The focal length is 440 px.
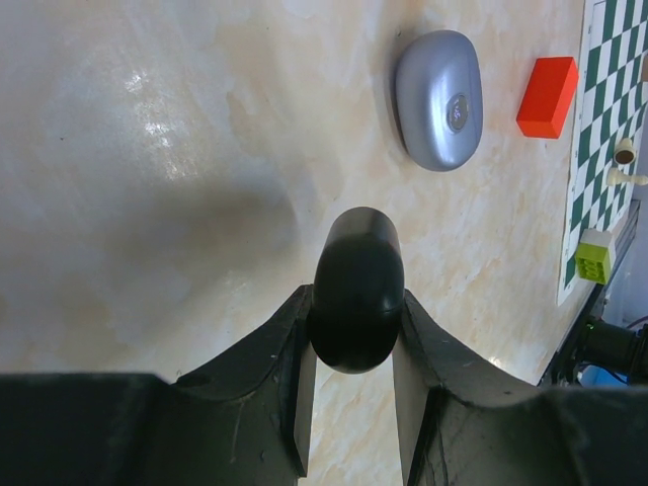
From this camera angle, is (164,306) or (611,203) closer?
(164,306)

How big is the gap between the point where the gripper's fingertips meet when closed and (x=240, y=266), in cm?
4.3

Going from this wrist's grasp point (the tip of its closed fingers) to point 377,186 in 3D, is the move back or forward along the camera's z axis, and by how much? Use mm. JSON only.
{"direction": "forward", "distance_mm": 57}

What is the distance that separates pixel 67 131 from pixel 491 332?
0.334 m

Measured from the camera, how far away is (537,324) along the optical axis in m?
0.448

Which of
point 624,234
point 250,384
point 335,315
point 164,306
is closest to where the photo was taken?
point 250,384

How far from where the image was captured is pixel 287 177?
0.546 ft

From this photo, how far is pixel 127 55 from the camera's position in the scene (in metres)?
0.119

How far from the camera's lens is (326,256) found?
11.4 centimetres

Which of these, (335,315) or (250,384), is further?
(335,315)

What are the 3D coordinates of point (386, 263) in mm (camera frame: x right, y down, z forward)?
(16, 5, 112)

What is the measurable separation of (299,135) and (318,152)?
0.48 inches

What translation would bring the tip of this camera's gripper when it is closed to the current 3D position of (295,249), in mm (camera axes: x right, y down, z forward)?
(-21, -17, 29)

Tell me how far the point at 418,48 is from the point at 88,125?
0.131 metres

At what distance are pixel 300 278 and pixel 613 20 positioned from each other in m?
0.437

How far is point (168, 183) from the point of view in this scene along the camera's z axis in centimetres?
13.5

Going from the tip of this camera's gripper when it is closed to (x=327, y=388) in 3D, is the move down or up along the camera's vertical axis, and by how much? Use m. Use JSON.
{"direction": "down", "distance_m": 0.052}

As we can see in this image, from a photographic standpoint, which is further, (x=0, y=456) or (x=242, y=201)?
(x=242, y=201)

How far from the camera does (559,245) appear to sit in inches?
17.59

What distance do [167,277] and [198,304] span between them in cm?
1.6

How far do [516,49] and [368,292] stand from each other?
24.8 cm

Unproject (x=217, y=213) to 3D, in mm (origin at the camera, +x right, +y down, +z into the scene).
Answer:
(-35, -10, 149)

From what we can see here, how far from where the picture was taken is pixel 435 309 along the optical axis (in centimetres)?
27.5

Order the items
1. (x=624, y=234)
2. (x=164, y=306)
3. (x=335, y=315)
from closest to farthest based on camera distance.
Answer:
(x=335, y=315)
(x=164, y=306)
(x=624, y=234)

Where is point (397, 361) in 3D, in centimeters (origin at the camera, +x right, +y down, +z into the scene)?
(2.1, 3.3, 12.1)

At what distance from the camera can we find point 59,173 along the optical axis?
115mm

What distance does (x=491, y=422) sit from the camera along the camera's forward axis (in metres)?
0.045
